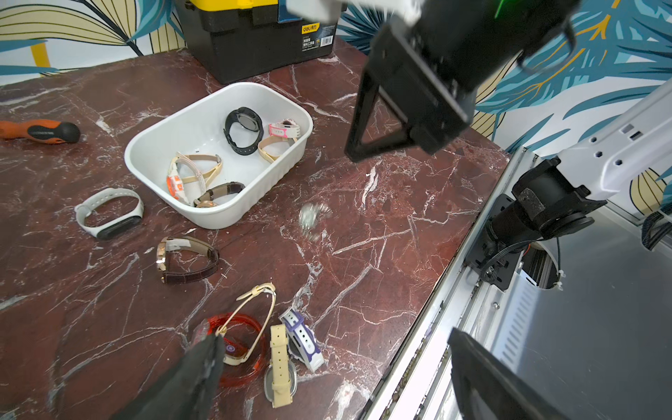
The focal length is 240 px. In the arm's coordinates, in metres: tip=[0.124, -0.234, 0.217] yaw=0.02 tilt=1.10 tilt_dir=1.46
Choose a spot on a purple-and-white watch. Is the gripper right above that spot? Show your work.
Purple-and-white watch: pixel (299, 333)
Spot straight below the gripper: (292, 369)
Error right in the image ≈ 0.003 m
Error up in the image ≈ 0.029 m
Image right, in the arm's axes = (cos(yaw), sin(yaw)) = (cos(0.02), sin(0.02)) = (1.000, 0.020)
Image up, in the arm's axes = (-sin(yaw), cos(yaw)) = (-0.020, 1.000)
Move = error right × image right + error up × image up = 0.003 × (1.000, 0.020) + 0.029 × (-0.020, 1.000) = (0.002, 0.029) m
New position = tip + move = (0.124, -0.234) + (0.002, 0.029) = (0.126, -0.205) m
Distance to move = √(0.002² + 0.029²) = 0.029 m
Lined up (within 0.02 m)? 0.029 ≥ 0.02, so no
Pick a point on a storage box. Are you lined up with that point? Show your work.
Storage box: pixel (190, 132)
Spot straight below the gripper: (292, 369)
Error right in the image ≈ -0.190 m
Error up in the image ≈ 0.293 m
Image right, in the arm's axes = (cos(yaw), sin(yaw)) = (cos(0.02), sin(0.02)) = (1.000, 0.020)
Image up, in the arm's axes = (-sin(yaw), cos(yaw)) = (-0.020, 1.000)
Move = error right × image right + error up × image up = -0.190 × (1.000, 0.020) + 0.293 × (-0.020, 1.000) = (-0.196, 0.289) m
New position = tip + move = (0.124, -0.234) + (-0.196, 0.289) = (-0.072, 0.055) m
Distance to move = √((-0.196)² + 0.289²) = 0.349 m
Lined up (within 0.02 m)? 0.349 ≥ 0.02, so no
